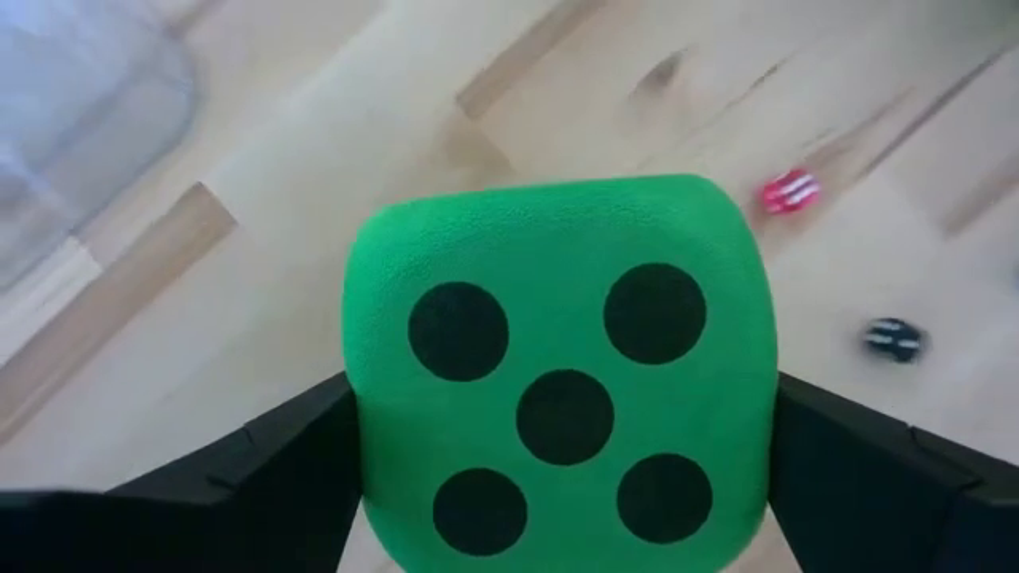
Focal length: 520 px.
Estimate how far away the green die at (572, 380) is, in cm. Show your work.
Real size ≈ 7.2 cm
Opposite edges: (357, 395), (776, 367)
Apparent size = sqrt((776 - 357)^2 + (395 - 367)^2) = 420 px
Depth = focal length * real size / apparent size = 520 * 7.2 / 420 = 8.9 cm
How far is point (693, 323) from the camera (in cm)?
8.4
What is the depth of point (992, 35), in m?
0.20
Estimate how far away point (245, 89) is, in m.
0.20
